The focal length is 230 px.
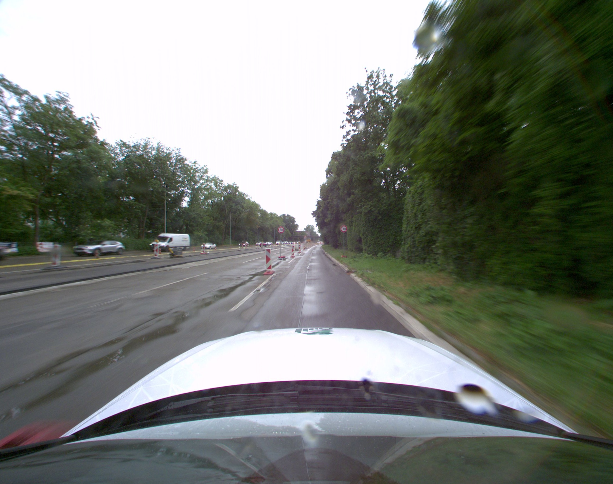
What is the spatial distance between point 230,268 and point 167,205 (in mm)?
31669

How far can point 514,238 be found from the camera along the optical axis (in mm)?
5843

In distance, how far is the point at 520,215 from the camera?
5715mm

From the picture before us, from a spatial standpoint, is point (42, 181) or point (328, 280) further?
point (42, 181)

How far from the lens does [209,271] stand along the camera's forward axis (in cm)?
1210

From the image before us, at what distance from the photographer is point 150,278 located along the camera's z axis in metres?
9.84

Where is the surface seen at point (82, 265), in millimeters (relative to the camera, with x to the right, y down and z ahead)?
(-13933, 1497, 14021)

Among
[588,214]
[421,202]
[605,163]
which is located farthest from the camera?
[421,202]

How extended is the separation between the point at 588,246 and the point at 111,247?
103 feet

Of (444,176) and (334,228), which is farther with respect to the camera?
(334,228)

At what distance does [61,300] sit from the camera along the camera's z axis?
19.6 feet

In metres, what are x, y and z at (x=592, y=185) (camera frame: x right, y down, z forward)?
(4.66, -0.90, 3.79)

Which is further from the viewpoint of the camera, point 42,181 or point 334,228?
point 334,228

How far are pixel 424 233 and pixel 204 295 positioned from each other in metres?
9.68

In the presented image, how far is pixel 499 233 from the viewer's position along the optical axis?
6190 mm

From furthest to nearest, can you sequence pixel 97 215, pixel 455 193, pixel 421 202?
pixel 97 215 > pixel 421 202 > pixel 455 193

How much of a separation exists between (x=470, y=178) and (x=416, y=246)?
4.73 meters

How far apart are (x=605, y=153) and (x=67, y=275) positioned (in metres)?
16.5

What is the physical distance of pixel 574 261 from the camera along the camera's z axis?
4943 millimetres

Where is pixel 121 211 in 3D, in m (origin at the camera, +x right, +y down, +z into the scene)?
(-22.97, -3.53, 27.84)

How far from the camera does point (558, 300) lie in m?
4.72

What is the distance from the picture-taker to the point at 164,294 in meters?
6.83

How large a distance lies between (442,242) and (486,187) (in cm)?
193
